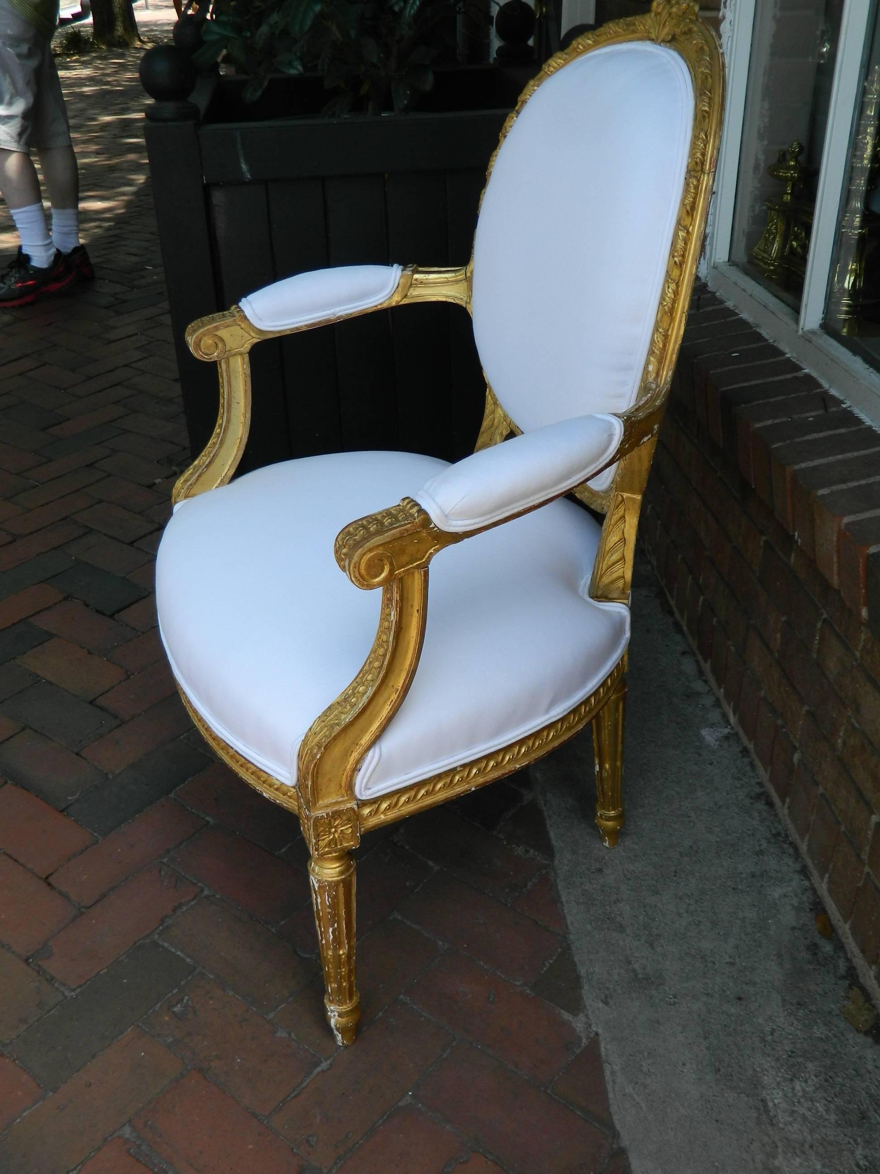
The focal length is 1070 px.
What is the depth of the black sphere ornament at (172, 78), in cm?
214.3
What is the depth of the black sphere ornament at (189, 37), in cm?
255.7
